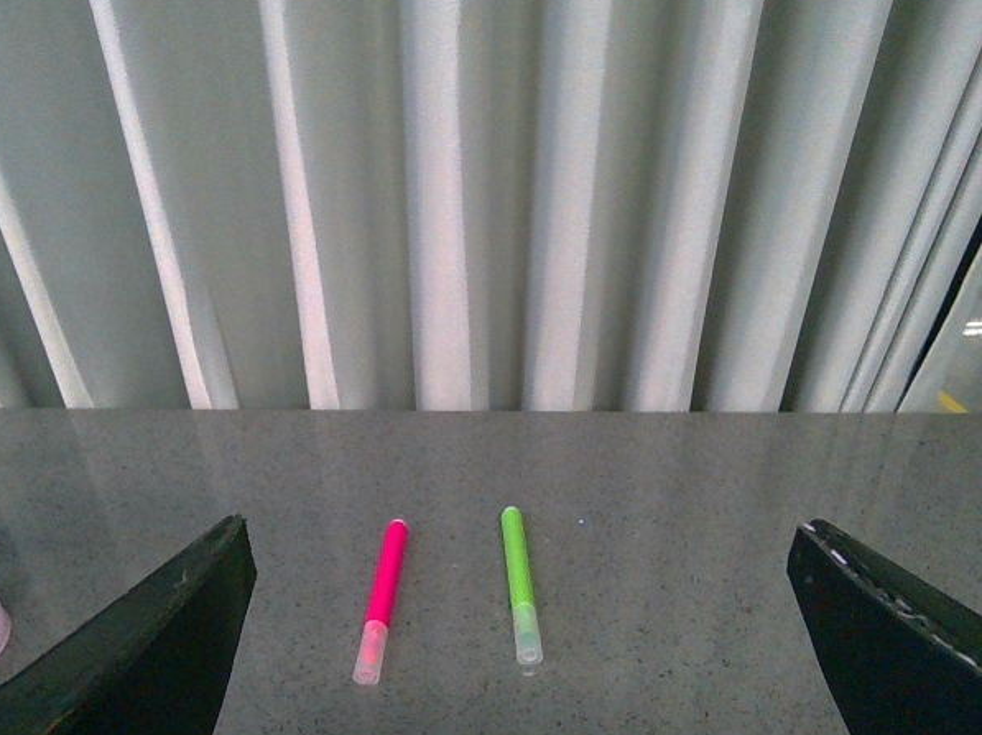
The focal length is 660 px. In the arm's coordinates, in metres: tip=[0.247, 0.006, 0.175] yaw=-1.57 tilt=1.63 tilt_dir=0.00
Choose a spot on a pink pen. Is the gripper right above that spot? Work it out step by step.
Pink pen: at (382, 599)
Where the gripper would land: below the image
Offset right in the image ≈ -0.064 m
Offset up in the image ≈ 0.245 m
Image right, in the arm's axes = (cos(yaw), sin(yaw)) = (cos(-1.57), sin(-1.57)) = (0.001, -1.000)
Image up, in the arm's axes = (-sin(yaw), cos(yaw)) = (1.000, 0.001)
Move = offset right × image right + offset up × image up = -0.064 × (0.001, -1.000) + 0.245 × (1.000, 0.001) = (0.245, 0.064) m
New position = tip + move = (0.247, 0.006) + (0.245, 0.064) = (0.492, 0.070) m
Length of the move = √(0.245² + 0.064²) = 0.253 m
Lined up (within 0.02 m)? 0.253 ≥ 0.02, so no
